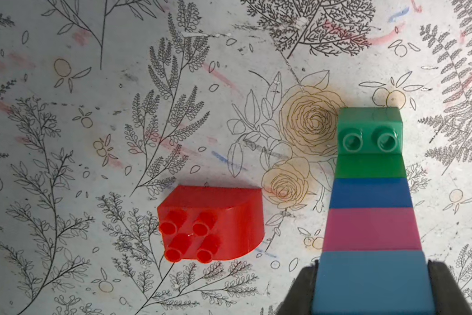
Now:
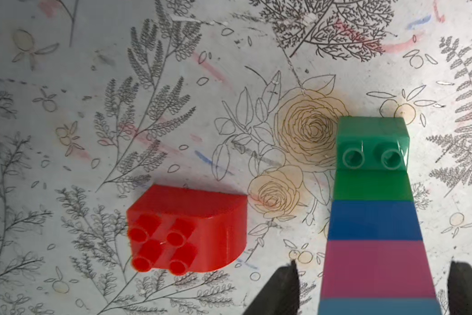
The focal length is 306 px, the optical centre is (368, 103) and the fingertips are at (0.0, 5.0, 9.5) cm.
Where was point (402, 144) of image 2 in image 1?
[396, 128]
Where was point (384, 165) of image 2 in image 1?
[381, 148]
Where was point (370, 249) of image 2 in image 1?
[366, 217]
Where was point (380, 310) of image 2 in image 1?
[375, 265]
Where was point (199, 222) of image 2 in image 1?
[220, 213]
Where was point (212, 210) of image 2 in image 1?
[230, 203]
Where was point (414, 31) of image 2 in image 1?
[396, 22]
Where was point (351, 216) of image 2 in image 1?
[351, 193]
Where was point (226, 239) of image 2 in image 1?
[246, 229]
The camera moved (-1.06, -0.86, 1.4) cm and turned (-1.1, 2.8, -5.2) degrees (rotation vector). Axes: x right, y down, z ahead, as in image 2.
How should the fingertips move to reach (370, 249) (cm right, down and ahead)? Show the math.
Match in image 1: (366, 217)
Lens distortion: small
With the camera's turn undone = (366, 217) rotated by (1.1, -2.8, 5.2) degrees = (341, 209)
Disparity in y = 209 - 249 = -40 px
Pixels from centre = 209 - 103 = 106 px
Depth = (focal length * move down - pixels from centre * move ahead) / disparity = (306 * (-0.86) - 106 * 1.4) / (-40) = (-263.16 - 148.4) / (-40) = -411.56 / (-40) = 10.3 cm
Right of the camera ~ 0.1 cm
Down from the camera ~ 4.6 cm
Offset = (right, down, depth) - fingertips = (0.1, 4.6, 10.3) - (0.0, 5.0, 9.5) = (0.1, -0.4, 0.8) cm
Is that point where the fingertips would close? maybe
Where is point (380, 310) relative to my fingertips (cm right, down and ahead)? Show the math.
Match in image 1: (375, 265)
Lens distortion: small
With the camera's turn undone = (375, 265) rotated by (1.1, -2.8, 5.2) degrees = (346, 257)
Disparity in y = 257 - 310 = -53 px
Pixels from centre = 257 - 103 = 154 px
Depth = (focal length * move down - pixels from centre * move ahead) / disparity = (306 * (-0.86) - 154 * 1.4) / (-53) = (-263.16 - 215.6) / (-53) = -478.76 / (-53) = 9.0 cm
Right of the camera ~ 0.4 cm
Down from the camera ~ 5.7 cm
Offset = (right, down, depth) - fingertips = (0.4, 5.7, 9.0) - (0.0, 5.0, 9.5) = (0.4, 0.7, -0.5) cm
Is that point where the fingertips would close? yes
